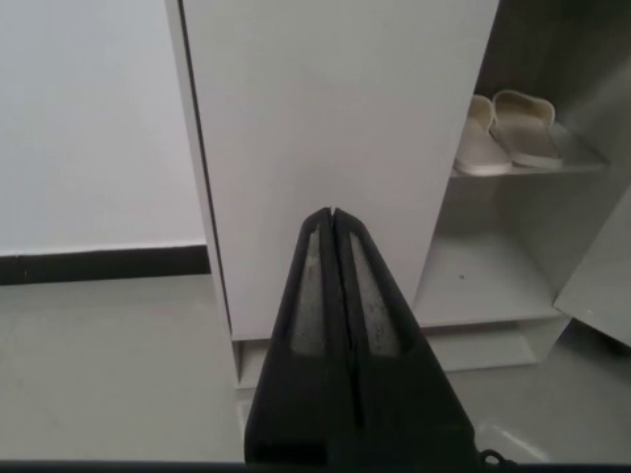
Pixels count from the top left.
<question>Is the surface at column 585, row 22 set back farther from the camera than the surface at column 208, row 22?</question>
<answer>yep</answer>
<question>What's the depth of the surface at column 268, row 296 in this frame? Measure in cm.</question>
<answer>48.4 cm</answer>
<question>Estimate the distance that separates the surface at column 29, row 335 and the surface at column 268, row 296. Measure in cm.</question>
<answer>46.1 cm</answer>
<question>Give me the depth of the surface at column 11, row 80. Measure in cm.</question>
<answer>53.4 cm</answer>
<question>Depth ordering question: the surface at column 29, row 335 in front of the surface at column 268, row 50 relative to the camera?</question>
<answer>nope</answer>
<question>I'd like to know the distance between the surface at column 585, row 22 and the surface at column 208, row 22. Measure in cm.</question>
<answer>49.1 cm</answer>
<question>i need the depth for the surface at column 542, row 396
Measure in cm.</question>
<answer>66.0 cm</answer>
